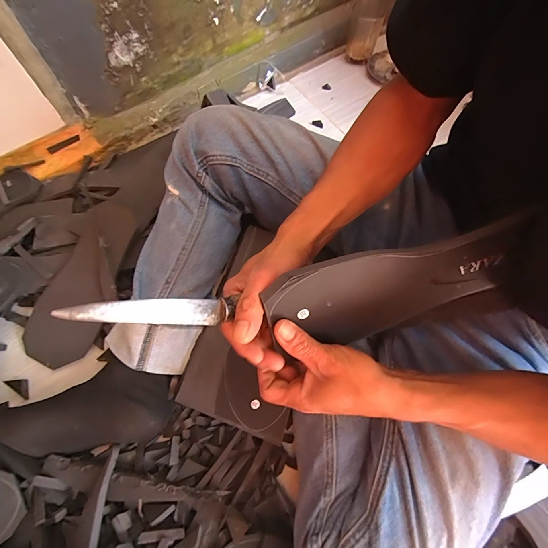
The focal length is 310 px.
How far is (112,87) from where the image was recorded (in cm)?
55.9

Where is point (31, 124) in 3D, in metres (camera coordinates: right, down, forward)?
(-0.409, -0.252, 0.516)

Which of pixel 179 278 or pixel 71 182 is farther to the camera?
pixel 71 182

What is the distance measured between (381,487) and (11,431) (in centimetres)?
41.5

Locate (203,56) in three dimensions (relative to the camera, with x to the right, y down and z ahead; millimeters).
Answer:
(-141, -435, 611)

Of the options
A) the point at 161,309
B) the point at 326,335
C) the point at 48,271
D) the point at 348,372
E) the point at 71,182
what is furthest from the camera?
the point at 71,182

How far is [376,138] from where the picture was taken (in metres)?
0.308

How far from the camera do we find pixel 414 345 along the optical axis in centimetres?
34.9

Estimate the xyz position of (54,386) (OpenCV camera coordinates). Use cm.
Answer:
(-31.8, 16.3, 44.3)

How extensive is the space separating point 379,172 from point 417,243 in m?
0.104

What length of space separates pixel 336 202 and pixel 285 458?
326 millimetres

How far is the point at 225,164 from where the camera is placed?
0.390 metres

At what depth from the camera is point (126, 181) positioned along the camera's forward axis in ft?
1.779

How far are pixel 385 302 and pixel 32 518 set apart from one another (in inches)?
18.25

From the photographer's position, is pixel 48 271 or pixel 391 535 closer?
pixel 391 535

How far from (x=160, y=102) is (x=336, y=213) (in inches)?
19.87

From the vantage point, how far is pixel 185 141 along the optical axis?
395 millimetres

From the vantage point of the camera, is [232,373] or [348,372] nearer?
[348,372]

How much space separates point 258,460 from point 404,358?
218 mm

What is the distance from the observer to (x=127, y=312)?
0.209m

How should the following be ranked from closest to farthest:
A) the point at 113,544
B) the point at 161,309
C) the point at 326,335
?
the point at 161,309, the point at 326,335, the point at 113,544

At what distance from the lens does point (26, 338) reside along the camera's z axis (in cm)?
45.1

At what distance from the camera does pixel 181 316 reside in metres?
0.233
